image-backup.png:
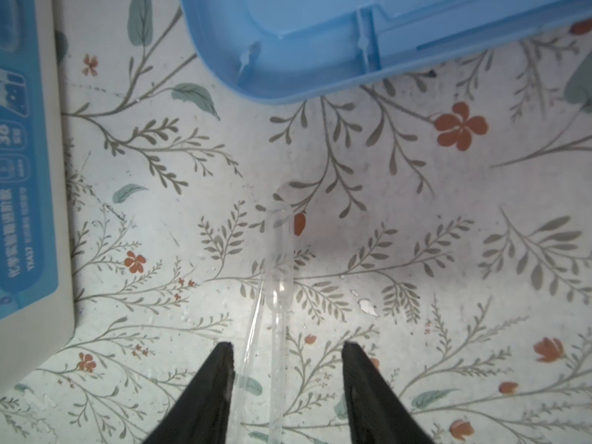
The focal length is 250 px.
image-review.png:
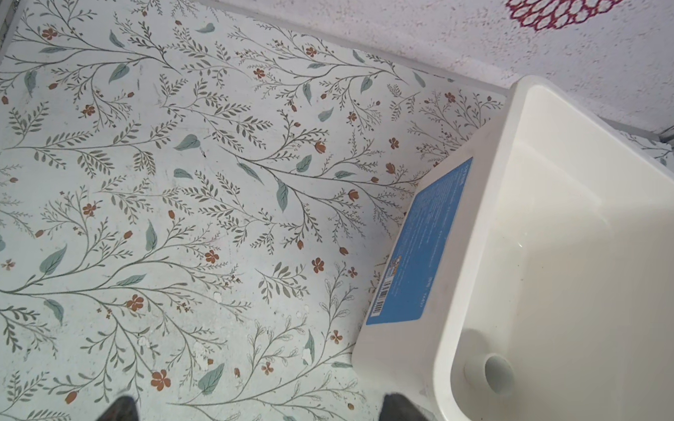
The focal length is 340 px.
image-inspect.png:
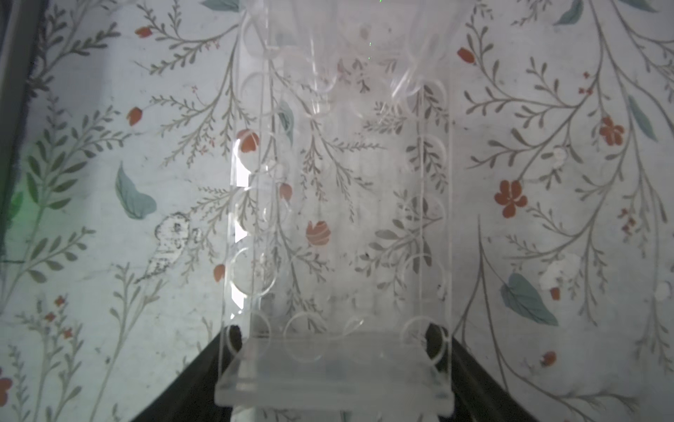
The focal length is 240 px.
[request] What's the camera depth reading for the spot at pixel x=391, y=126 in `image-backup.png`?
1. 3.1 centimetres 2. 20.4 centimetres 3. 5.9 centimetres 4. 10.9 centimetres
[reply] 4
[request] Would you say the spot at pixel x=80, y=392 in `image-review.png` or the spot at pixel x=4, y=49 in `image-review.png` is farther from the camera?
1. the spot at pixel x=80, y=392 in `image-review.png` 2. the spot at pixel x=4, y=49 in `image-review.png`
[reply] 2
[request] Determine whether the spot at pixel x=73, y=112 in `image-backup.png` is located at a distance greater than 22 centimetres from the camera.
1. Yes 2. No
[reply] 2
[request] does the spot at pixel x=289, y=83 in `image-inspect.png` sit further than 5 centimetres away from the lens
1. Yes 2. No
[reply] 1
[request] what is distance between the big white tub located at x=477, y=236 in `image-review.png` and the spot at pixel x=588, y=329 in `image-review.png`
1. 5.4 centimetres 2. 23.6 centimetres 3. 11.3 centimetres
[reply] 2
